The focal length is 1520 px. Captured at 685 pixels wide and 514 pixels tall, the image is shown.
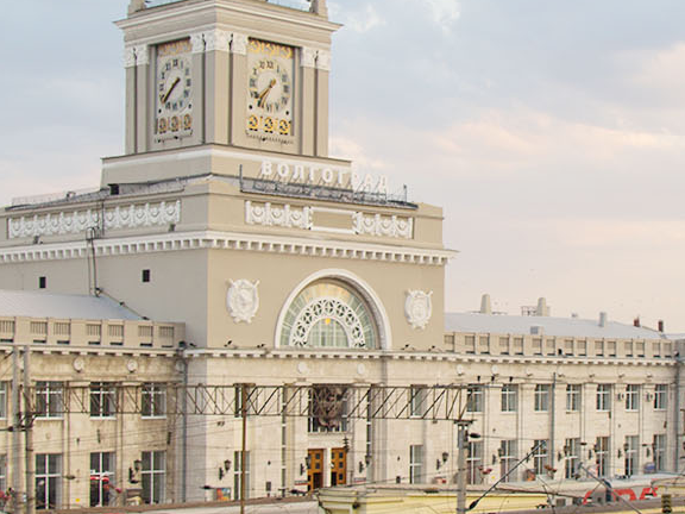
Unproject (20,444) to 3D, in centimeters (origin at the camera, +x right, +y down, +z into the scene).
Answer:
(-1219, 708, 5829)

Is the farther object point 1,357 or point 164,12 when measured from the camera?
point 164,12

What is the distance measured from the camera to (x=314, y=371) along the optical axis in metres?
71.7

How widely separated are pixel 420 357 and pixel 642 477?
523 inches

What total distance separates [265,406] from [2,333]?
12.9m

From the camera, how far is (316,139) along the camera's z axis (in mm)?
78912

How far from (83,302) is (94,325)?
18.9 ft

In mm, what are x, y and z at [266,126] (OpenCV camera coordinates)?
(-3830, -6617, 76912)

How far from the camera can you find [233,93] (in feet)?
246

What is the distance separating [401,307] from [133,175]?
15112 mm

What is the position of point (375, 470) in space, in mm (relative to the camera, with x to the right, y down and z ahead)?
(1609, 10413, 74529)

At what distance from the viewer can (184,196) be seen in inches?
2733

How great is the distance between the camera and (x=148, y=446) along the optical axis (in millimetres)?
67221

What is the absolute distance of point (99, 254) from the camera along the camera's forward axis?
7350 cm

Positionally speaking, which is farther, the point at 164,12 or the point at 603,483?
the point at 164,12

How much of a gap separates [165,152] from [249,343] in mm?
11525

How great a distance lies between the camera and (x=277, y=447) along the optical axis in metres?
70.0

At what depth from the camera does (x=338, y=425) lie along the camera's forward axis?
240 feet

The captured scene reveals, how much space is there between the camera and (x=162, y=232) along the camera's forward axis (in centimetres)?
7009

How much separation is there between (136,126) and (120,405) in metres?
18.1

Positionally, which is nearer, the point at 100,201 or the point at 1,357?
the point at 1,357
